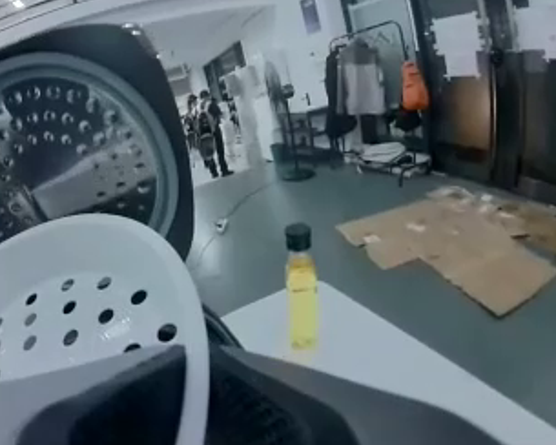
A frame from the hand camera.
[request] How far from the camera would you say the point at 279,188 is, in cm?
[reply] 332.7 cm
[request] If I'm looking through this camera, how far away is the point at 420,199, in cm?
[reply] 248.0 cm
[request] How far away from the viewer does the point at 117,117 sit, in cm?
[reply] 19.0 cm
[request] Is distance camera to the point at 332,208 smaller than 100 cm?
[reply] No
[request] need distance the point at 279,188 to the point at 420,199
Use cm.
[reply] 152.8 cm
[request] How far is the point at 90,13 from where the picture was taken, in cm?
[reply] 232.4 cm
